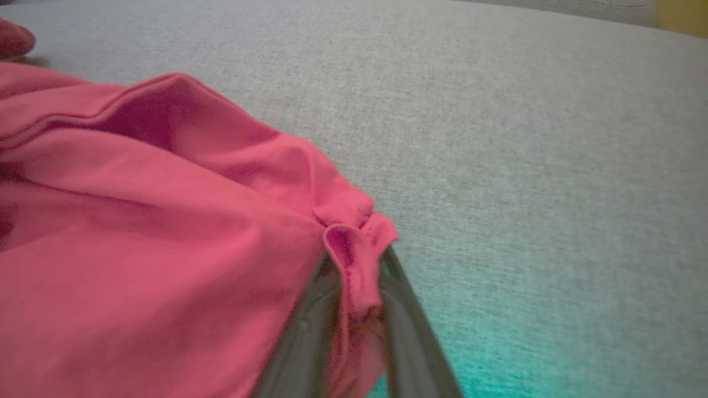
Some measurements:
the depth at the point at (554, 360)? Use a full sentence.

Along the camera's viewing axis, the point at (554, 360) is 0.084 m out.

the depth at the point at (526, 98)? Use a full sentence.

Along the camera's viewing axis, the point at (526, 98) is 0.140 m out.

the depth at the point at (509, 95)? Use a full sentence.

Along the camera's viewing axis, the point at (509, 95) is 0.141 m out.

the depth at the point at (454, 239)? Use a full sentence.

Along the camera's viewing axis, the point at (454, 239) is 0.103 m out.

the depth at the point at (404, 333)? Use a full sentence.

Along the camera's viewing axis, the point at (404, 333) is 0.065 m out.

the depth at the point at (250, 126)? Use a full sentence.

Along the camera's viewing axis, the point at (250, 126) is 0.113 m out.

